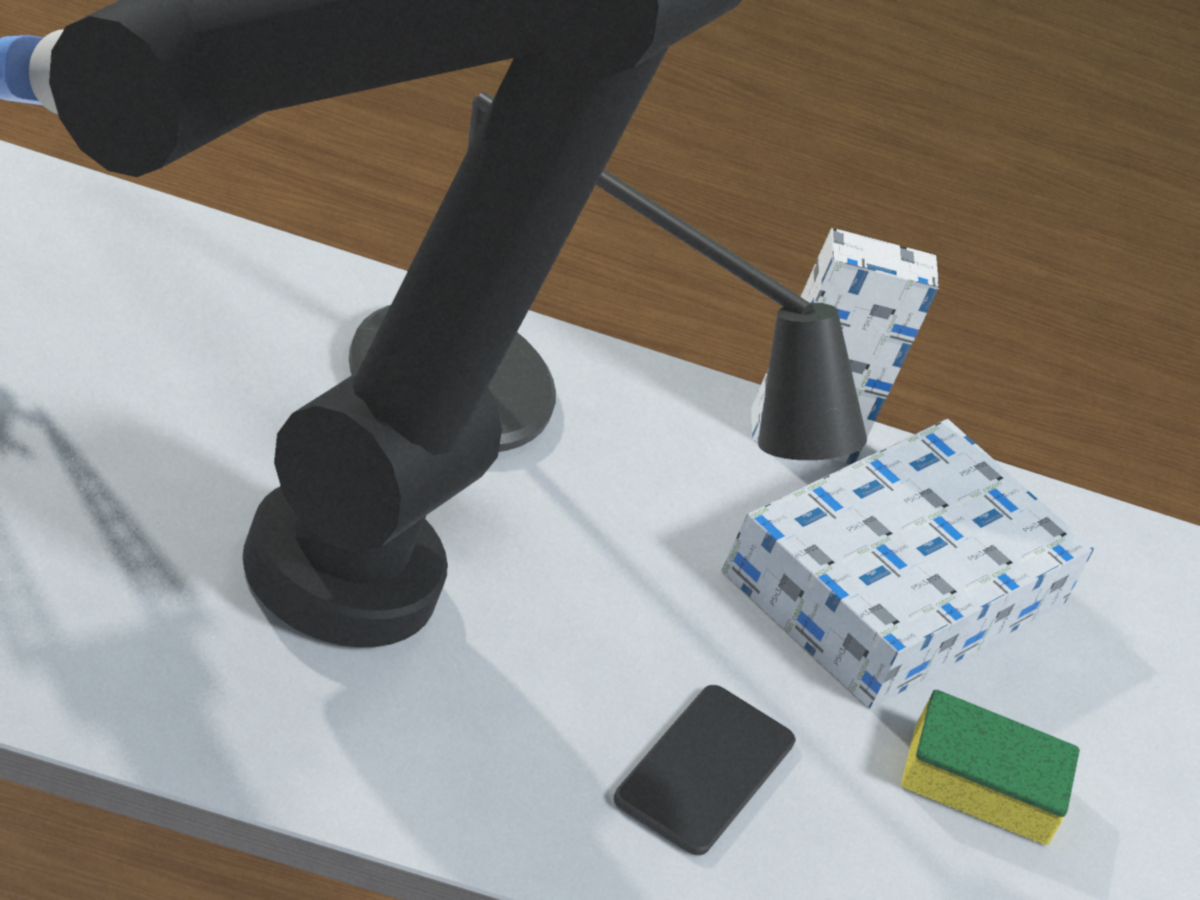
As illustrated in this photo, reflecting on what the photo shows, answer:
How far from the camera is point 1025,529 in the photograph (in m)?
2.880

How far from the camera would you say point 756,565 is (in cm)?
280.6

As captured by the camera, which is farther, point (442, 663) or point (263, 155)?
point (263, 155)

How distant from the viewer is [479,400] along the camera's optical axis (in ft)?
8.456

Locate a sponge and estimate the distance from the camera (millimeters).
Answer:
(991, 767), 2713 millimeters

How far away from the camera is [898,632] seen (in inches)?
108.36

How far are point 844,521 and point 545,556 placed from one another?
214 millimetres

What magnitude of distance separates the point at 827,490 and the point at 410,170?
163.4 centimetres

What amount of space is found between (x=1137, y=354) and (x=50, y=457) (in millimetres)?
2109

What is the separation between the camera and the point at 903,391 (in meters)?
4.380

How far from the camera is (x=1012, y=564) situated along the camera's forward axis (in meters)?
2.846

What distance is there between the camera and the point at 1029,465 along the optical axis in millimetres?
4352

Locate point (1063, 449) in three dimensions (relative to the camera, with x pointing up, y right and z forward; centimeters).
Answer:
(0.1, 50.7, 439.3)

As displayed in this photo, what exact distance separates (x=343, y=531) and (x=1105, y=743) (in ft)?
1.926

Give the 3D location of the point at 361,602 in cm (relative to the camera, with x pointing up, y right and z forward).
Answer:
(-10.0, -15.7, 264.1)

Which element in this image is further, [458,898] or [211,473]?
[211,473]

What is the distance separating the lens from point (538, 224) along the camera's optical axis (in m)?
2.442

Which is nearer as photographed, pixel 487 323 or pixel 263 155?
pixel 487 323
